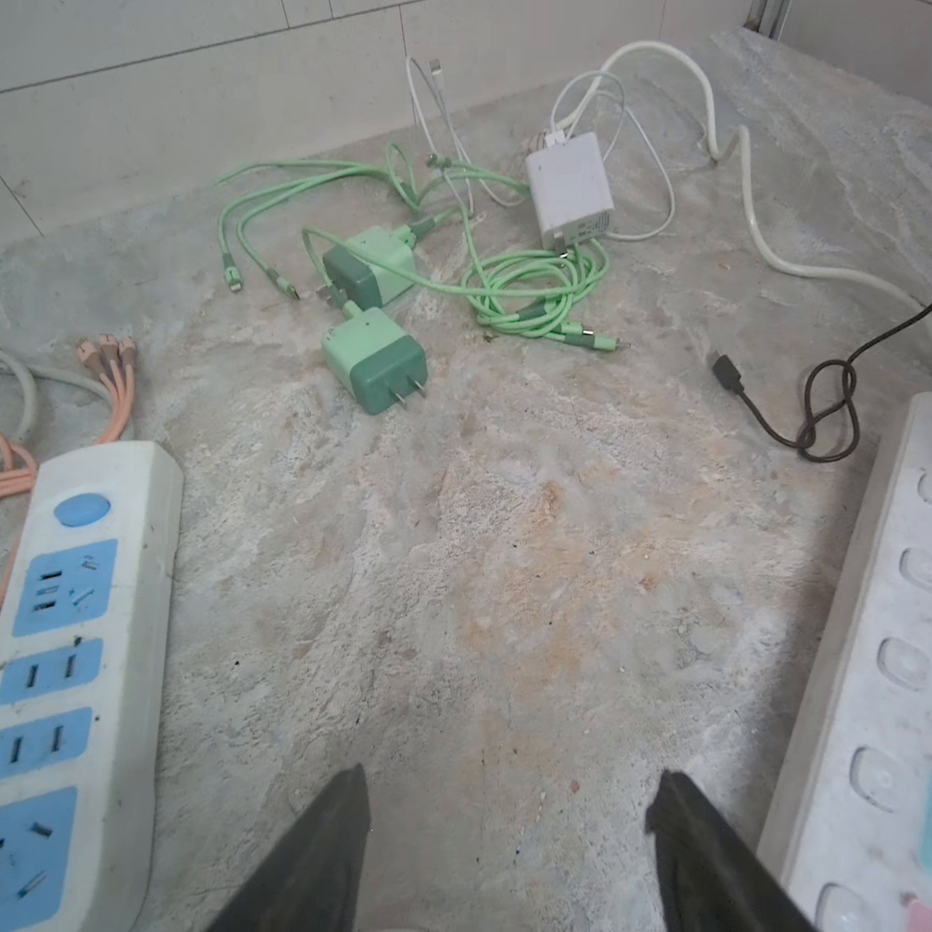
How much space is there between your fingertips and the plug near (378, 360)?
230 mm
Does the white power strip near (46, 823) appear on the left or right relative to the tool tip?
left
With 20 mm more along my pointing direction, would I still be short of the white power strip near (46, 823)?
yep
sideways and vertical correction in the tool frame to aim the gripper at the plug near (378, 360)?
left by 65 mm, up by 22 mm
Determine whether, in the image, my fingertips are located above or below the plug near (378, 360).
below
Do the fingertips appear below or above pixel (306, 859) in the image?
above
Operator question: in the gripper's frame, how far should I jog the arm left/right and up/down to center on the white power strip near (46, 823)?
left by 145 mm, down by 74 mm
